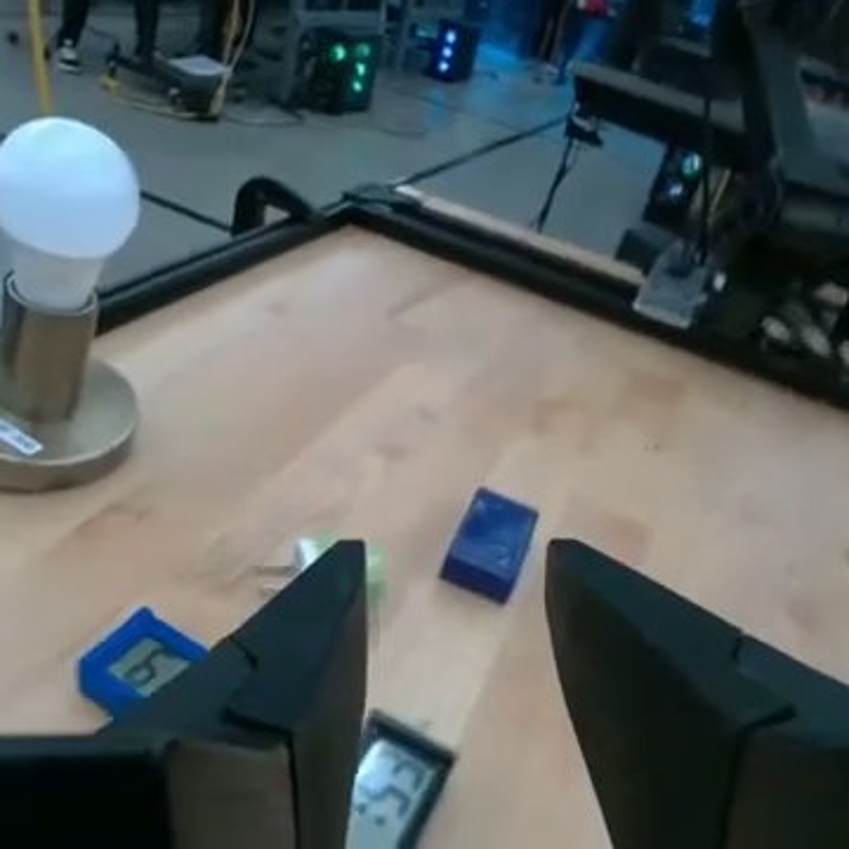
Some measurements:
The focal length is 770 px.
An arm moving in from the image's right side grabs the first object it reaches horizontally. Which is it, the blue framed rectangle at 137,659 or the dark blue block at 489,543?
the dark blue block
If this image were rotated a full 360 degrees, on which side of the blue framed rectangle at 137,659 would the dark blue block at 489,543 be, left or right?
right
